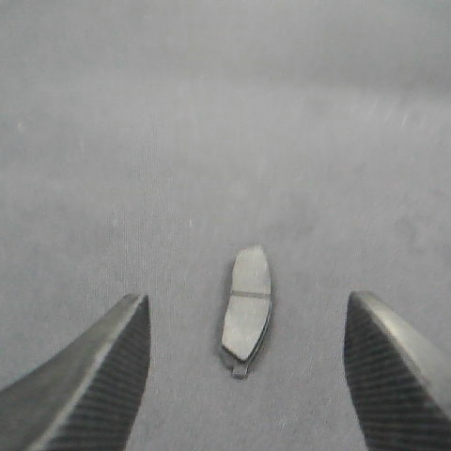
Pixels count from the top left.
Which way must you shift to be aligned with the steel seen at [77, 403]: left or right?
Left.

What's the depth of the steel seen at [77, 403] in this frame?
About 2.8 inches.

